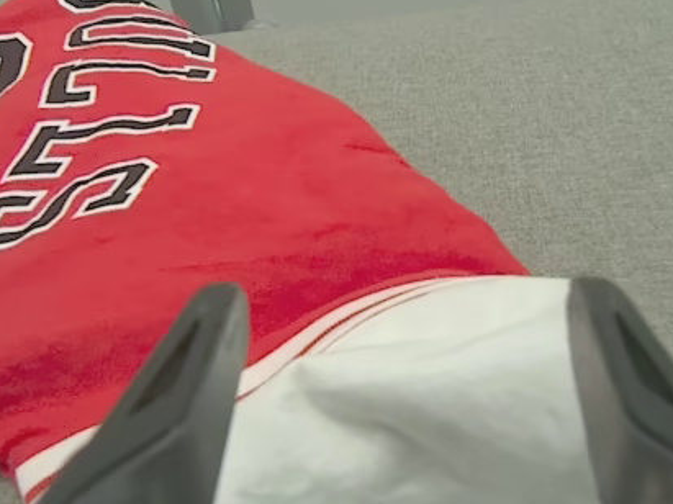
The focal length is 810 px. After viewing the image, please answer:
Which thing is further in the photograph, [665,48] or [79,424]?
[665,48]

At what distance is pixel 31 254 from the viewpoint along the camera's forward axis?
257mm

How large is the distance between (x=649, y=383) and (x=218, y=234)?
0.565 ft

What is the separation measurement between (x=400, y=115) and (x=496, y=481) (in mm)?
179

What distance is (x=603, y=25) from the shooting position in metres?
0.368

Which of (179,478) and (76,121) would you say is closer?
(179,478)

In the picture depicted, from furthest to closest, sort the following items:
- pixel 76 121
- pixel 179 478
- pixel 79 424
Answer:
1. pixel 76 121
2. pixel 79 424
3. pixel 179 478

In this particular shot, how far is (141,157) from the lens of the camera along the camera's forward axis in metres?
0.275

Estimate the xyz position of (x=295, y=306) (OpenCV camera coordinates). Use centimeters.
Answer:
(-1.1, 1.6, 22.8)

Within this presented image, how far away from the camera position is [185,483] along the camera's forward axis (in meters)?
0.087

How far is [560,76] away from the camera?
333mm

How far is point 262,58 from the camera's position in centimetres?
38.1

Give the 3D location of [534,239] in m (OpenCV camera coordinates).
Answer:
(0.063, -0.004, 0.255)

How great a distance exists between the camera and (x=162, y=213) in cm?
25.5

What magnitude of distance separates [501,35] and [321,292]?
0.198 m

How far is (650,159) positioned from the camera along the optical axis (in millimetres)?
279
